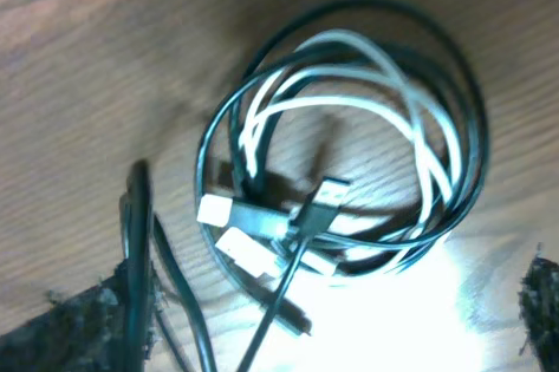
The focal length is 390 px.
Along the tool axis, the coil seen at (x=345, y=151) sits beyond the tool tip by 3.8 inches.
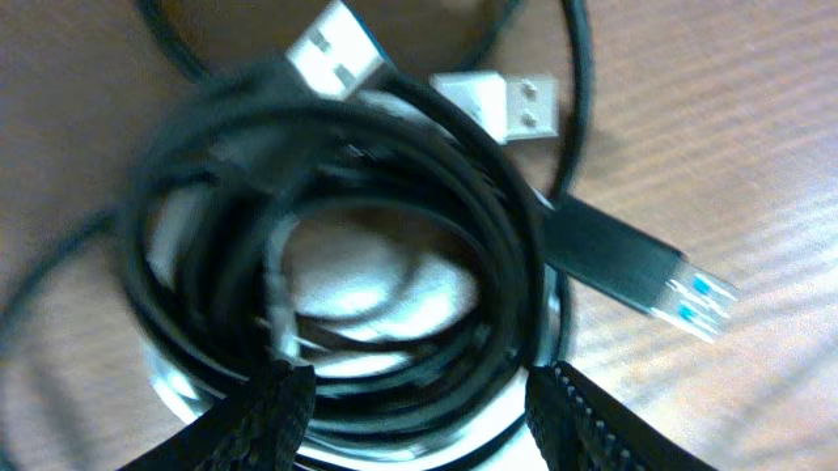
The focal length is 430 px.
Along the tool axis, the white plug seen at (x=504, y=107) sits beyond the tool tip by 1.6 inches.
